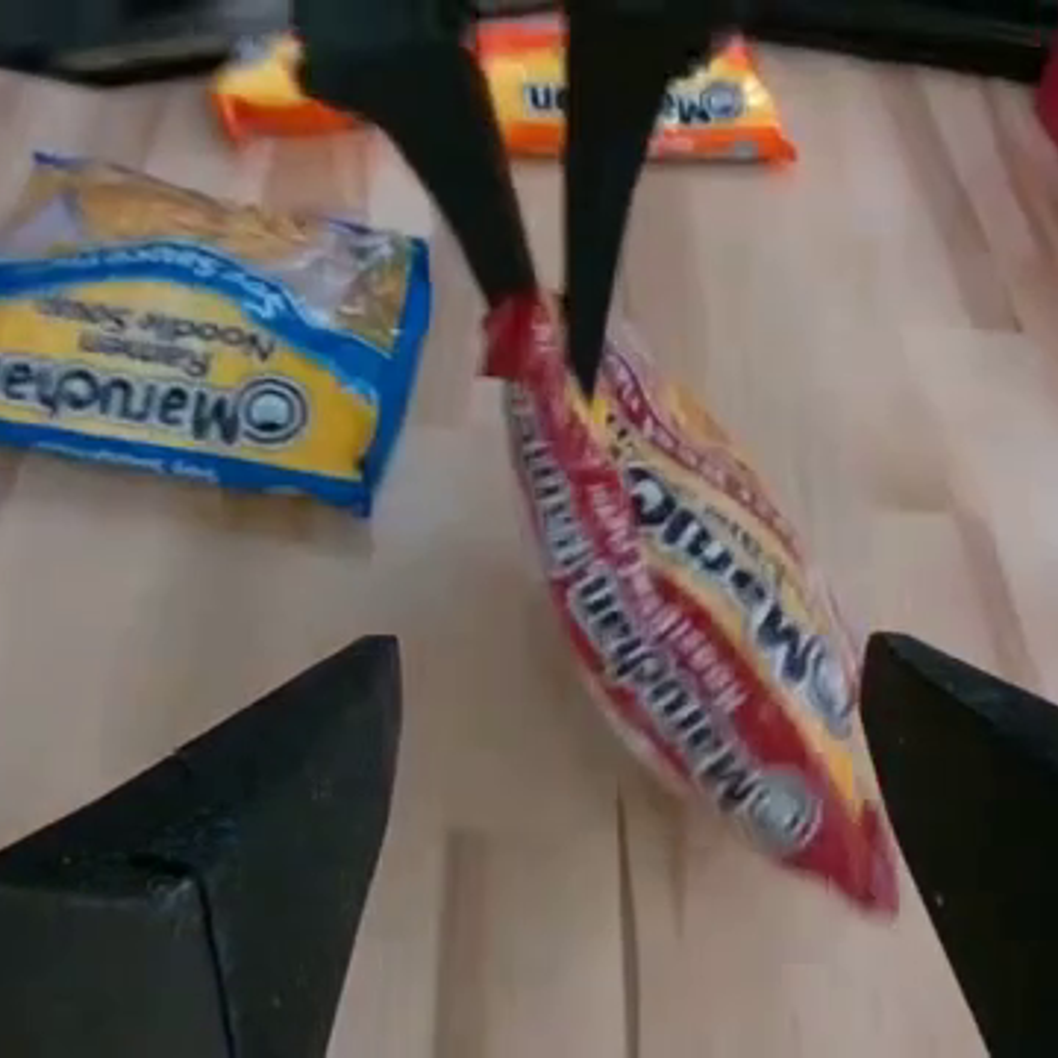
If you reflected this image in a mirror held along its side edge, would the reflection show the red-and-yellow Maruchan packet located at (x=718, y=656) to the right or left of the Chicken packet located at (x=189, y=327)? left
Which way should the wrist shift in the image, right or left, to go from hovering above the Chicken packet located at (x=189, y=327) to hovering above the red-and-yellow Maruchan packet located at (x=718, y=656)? right
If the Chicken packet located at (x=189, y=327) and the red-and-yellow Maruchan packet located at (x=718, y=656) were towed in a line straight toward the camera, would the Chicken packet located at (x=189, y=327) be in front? no
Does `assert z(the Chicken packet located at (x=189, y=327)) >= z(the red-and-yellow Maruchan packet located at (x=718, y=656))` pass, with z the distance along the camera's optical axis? yes
